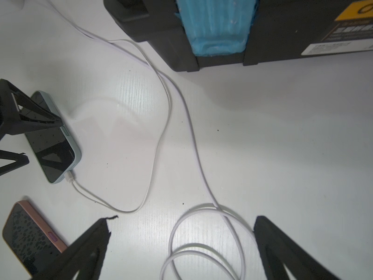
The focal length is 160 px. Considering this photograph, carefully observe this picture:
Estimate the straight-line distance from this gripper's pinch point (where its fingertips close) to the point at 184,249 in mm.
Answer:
136

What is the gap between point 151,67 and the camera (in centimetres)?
23.1

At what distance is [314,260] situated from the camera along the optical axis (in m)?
0.066

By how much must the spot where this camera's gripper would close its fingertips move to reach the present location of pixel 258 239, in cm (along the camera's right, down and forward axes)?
(4.6, 0.5, -0.1)

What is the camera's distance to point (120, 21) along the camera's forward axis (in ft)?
0.370

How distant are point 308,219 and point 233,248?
0.087 m

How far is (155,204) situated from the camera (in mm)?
217

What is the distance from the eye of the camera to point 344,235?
0.554 feet

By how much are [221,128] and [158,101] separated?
0.317 feet

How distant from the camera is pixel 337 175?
174 millimetres

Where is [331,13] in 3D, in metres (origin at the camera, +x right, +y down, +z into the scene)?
(0.103, -0.084, 0.115)

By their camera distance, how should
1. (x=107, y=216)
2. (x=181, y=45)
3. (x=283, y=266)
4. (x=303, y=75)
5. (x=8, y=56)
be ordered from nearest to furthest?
(x=283, y=266) < (x=181, y=45) < (x=303, y=75) < (x=107, y=216) < (x=8, y=56)

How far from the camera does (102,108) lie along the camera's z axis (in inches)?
9.81

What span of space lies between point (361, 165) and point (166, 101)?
0.754ft

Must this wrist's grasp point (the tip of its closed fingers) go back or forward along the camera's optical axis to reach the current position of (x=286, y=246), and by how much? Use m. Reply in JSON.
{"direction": "back", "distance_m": 0.023}

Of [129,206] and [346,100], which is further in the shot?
[129,206]

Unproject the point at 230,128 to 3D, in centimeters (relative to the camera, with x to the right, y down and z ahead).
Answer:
(5.5, -1.3, 20.1)

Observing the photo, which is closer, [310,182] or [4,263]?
[310,182]

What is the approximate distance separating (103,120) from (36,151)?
0.472 ft

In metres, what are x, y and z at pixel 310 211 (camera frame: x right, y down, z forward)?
(0.134, 0.072, 0.177)

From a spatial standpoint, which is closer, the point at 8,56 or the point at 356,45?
the point at 356,45

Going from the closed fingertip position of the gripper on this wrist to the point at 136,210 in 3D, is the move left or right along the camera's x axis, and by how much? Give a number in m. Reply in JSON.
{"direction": "left", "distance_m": 0.068}

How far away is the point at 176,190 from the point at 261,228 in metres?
0.135

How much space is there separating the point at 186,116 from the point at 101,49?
0.188 m

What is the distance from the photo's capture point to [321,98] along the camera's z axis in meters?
0.181

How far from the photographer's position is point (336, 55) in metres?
0.181

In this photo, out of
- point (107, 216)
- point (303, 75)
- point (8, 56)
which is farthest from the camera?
point (8, 56)
